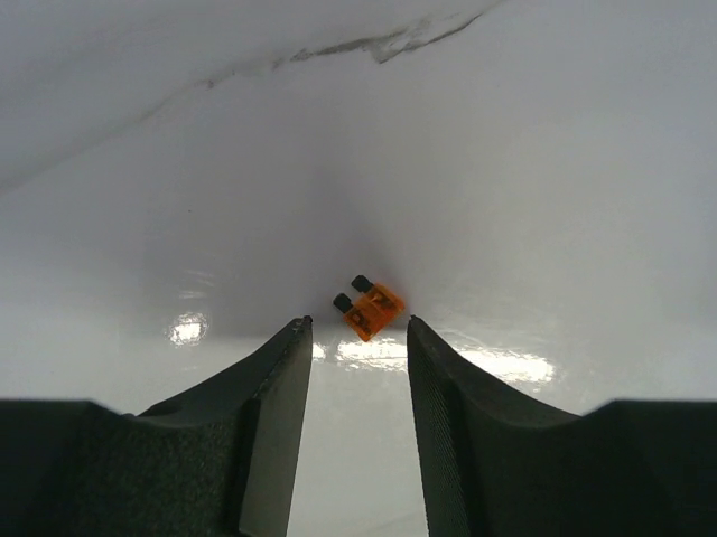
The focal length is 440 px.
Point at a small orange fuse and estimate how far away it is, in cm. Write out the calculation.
Location: (379, 307)
Endpoints: (348, 324), (385, 288)
Span in the image = sqrt((385 - 348)**2 + (324 - 288)**2) = 52 px
Physical span ~ 1.8 cm
Distance from the camera = focal length * physical span / span in the image = 440 * 1.8 / 52 = 15.2 cm
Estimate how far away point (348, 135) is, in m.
0.133
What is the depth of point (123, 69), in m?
0.124
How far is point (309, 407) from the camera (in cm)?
16.5
